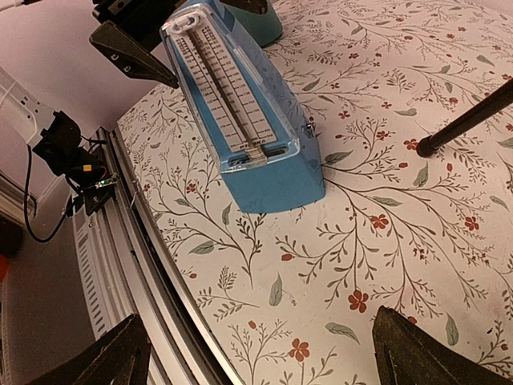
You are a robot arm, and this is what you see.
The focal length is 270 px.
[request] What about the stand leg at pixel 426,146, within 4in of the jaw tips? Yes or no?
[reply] no
